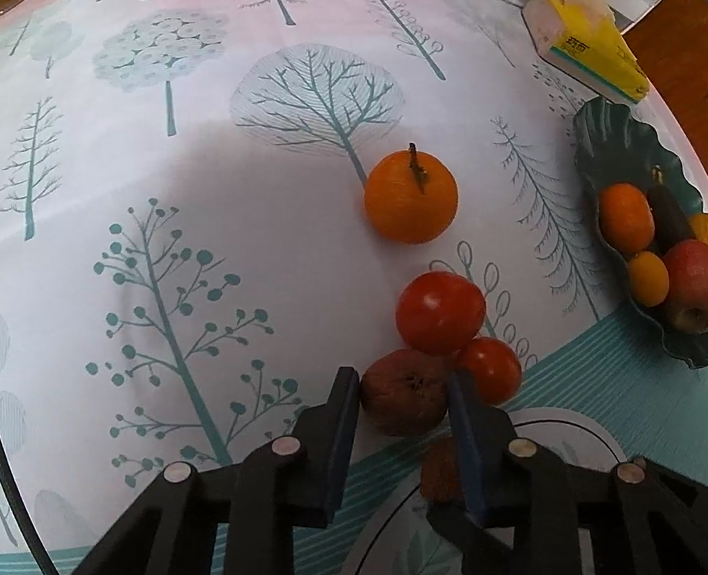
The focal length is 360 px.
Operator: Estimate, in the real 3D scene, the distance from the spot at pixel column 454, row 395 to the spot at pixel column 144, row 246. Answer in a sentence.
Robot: The real-world distance between the spot at pixel column 454, row 395 and the spot at pixel column 144, row 246 is approximately 12.8 centimetres.
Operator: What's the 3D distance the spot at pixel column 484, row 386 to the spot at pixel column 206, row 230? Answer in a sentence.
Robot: Measured point to point, the spot at pixel column 484, row 386 and the spot at pixel column 206, row 230 are 12.6 centimetres apart.
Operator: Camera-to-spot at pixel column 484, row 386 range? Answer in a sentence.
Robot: The range from the camera to the spot at pixel column 484, row 386 is 12.7 centimetres.
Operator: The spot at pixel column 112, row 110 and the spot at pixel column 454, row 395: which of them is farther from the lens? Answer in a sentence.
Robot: In this photo, of the spot at pixel column 112, row 110 and the spot at pixel column 454, row 395, the more distant one is the spot at pixel column 112, row 110.
